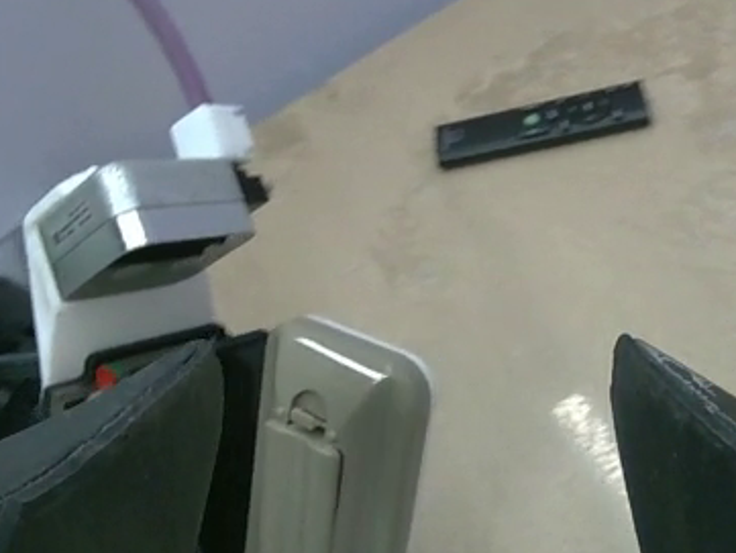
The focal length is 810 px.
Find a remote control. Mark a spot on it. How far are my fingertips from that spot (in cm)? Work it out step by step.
Where the fingertips would meet: pixel (414, 356), depth: about 14.9 cm
Remote control: pixel (612, 109), depth: about 55.1 cm
Forward = object depth - fingertip depth = 55.1 - 14.9 = 40.2 cm
Right of the fingertips: about 13.2 cm
Down from the fingertips: about -12.1 cm
Distance = sqrt(forward^2 + right^2 + down^2) = sqrt(40.2^2 + 13.2^2 + (-12.1)^2) = 44.0 cm
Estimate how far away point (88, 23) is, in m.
0.59
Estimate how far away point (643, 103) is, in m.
0.55
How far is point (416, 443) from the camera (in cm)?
19.1
